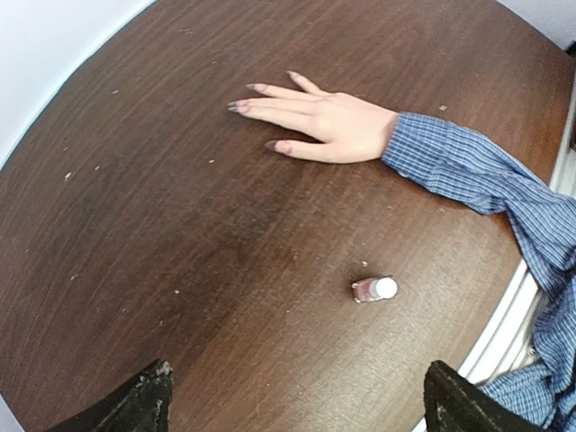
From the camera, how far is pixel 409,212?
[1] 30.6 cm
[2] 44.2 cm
1
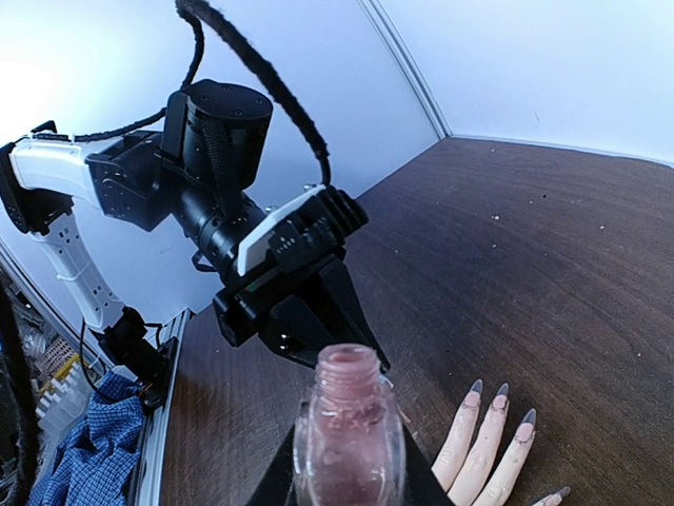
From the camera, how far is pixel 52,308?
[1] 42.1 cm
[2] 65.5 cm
2
